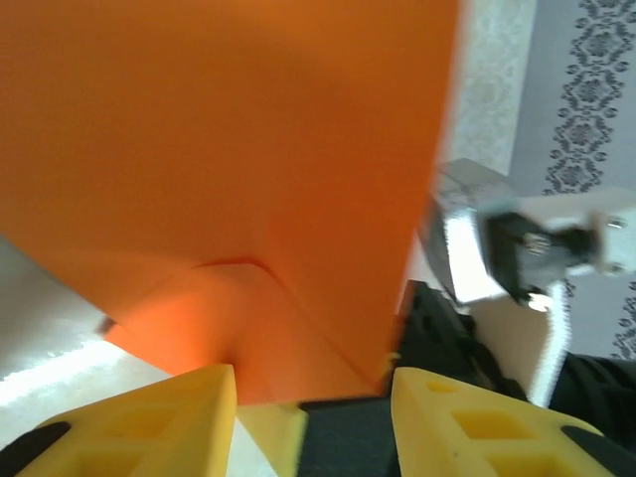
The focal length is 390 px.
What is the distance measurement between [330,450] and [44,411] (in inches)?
3.16

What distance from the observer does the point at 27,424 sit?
97mm

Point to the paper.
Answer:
[230,179]

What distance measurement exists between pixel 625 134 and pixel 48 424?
2.278 feet

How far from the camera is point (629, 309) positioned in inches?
22.59

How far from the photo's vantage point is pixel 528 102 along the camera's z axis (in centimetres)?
58.8

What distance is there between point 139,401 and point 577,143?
2.209 ft

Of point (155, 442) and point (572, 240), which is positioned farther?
point (572, 240)

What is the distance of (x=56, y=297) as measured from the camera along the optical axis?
0.320 ft

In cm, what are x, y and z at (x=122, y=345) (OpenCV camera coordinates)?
(-5.6, 3.1, 11.5)

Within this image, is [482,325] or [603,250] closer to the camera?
[603,250]

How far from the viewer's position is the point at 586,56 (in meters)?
0.540

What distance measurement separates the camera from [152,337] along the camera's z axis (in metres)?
0.119

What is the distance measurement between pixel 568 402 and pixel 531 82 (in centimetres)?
58.6

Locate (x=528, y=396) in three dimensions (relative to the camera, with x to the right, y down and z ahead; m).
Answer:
(0.069, 0.049, 0.123)

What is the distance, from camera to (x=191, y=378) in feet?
0.271

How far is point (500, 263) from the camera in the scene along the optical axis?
0.361 feet

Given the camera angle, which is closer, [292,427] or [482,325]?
[292,427]
